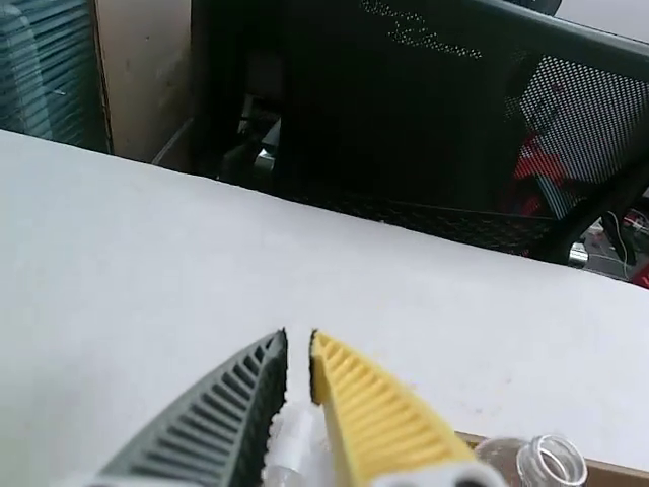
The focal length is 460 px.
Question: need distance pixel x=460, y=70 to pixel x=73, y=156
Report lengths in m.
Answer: 0.34

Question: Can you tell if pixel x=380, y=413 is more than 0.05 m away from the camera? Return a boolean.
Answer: true

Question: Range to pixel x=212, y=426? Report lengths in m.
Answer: 0.09

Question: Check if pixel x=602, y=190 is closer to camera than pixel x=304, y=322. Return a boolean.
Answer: false

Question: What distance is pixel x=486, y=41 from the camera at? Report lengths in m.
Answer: 0.41

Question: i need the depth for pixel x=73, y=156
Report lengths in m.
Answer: 0.33

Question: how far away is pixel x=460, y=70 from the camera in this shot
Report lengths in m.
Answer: 0.44

